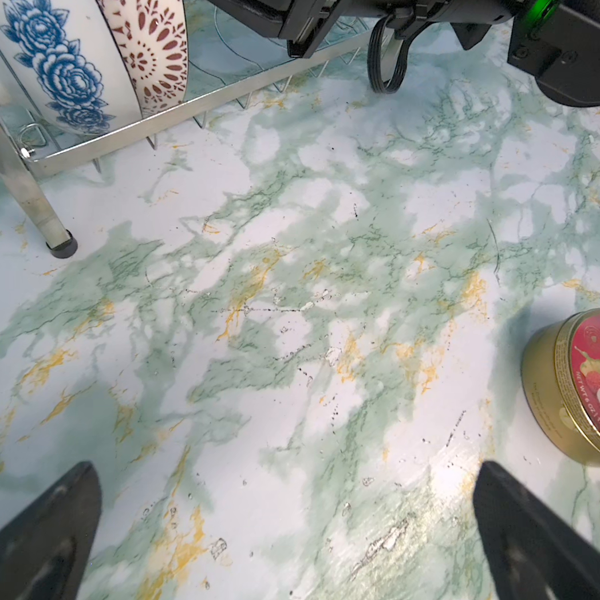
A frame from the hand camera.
Would a small pan to the left move the dish rack at (11, 154) closer to the edge of the picture?

No.

To centre the bowl at (38, 11) in the photo, should the camera be panned left or right?

Left.

